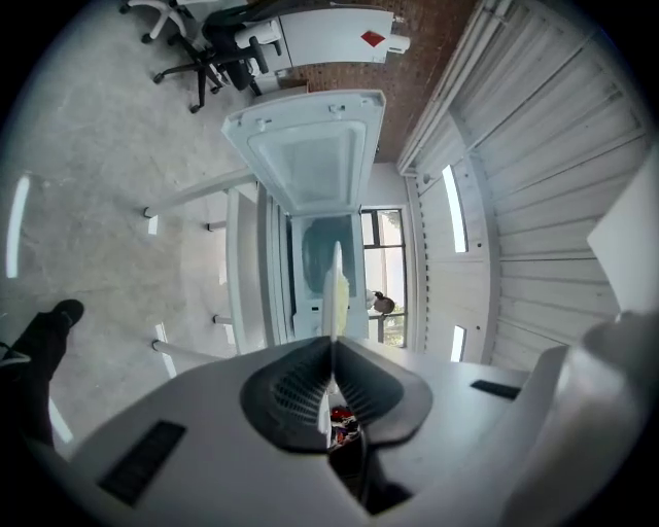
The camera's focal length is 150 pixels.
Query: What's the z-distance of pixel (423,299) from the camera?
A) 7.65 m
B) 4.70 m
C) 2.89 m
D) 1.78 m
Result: C
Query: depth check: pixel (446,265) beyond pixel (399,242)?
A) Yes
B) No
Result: B
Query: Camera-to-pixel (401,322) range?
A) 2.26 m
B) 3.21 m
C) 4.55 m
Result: B
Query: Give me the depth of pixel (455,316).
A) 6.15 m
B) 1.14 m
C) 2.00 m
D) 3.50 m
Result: C
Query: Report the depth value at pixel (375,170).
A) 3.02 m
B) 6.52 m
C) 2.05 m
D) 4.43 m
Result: A
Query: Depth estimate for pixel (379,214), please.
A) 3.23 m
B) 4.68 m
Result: A
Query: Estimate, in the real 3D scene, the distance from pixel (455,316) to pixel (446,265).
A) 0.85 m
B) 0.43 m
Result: A
